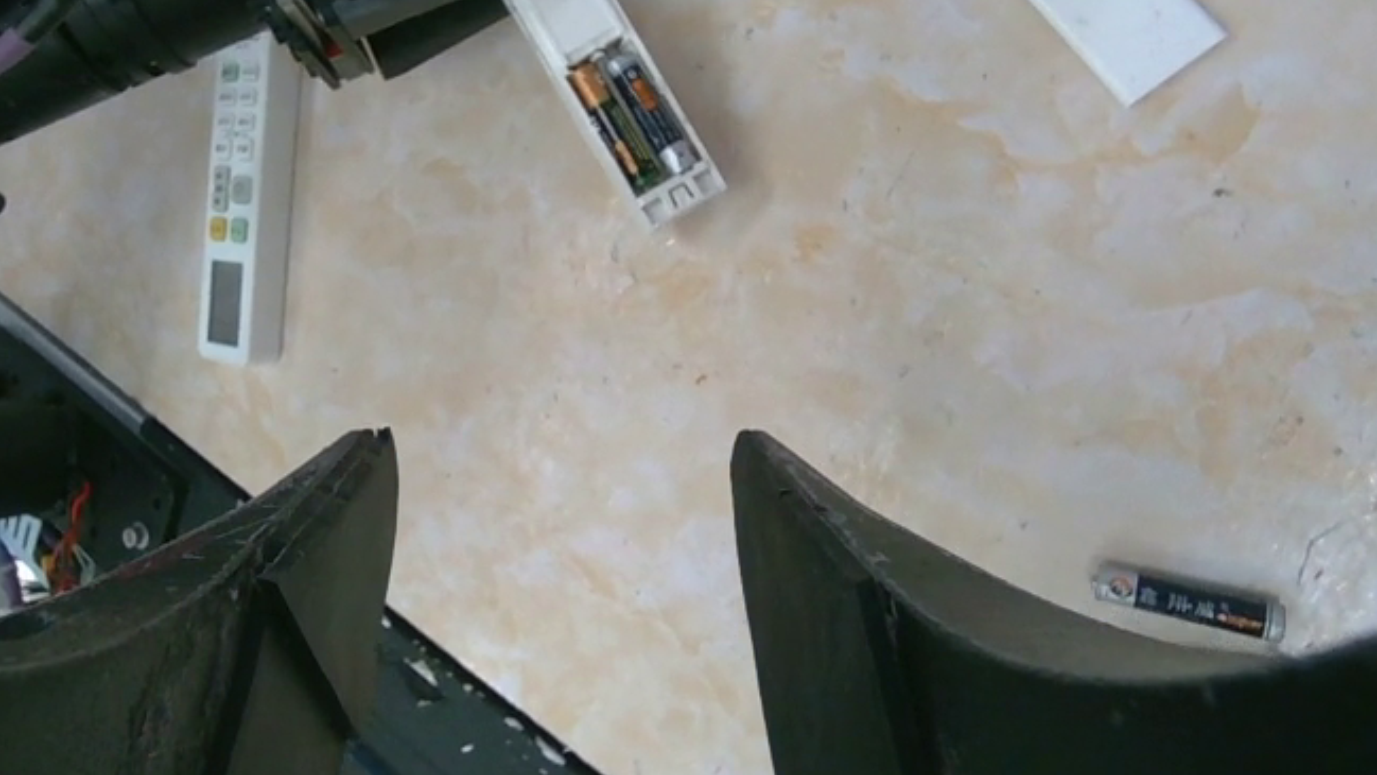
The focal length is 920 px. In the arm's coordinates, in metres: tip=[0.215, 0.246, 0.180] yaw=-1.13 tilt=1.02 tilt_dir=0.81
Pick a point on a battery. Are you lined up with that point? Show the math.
Battery: pixel (1246, 614)
Going straight down, the gripper lands at: (833, 406)
Gap right in the picture ≈ 0.107 m
Gap up in the picture ≈ -0.050 m
Picture right, in the arm's axes = (cos(yaw), sin(yaw)) = (cos(-1.13), sin(-1.13)) = (0.427, -0.904)
Picture up, in the arm's axes = (-sin(yaw), cos(yaw)) = (0.904, 0.427)
Move = gap right × picture right + gap up × picture up = 0.107 × (0.427, -0.904) + (-0.050) × (0.904, 0.427) = (0.000, -0.118) m
Goal = tip + move = (0.215, 0.246) + (0.000, -0.118) = (0.215, 0.128) m
Distance to move = √(0.000² + (-0.118)²) = 0.118 m
Lined up (within 0.02 m)? 0.118 ≥ 0.02, so no
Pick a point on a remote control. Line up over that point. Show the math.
Remote control: pixel (259, 77)
Going straight down, the gripper lands at: (833, 406)
Gap right in the picture ≈ -0.243 m
Gap up in the picture ≈ 0.139 m
Picture right, in the arm's axes = (cos(yaw), sin(yaw)) = (cos(-1.13), sin(-1.13)) = (0.427, -0.904)
Picture up, in the arm's axes = (-sin(yaw), cos(yaw)) = (0.904, 0.427)
Move = gap right × picture right + gap up × picture up = -0.243 × (0.427, -0.904) + 0.139 × (0.904, 0.427) = (0.022, 0.279) m
Goal = tip + move = (0.215, 0.246) + (0.022, 0.279) = (0.237, 0.525) m
Distance to move = √(0.022² + 0.279²) = 0.280 m
Lined up before the move (within 0.02 m)? 0.280 ≥ 0.02, so no
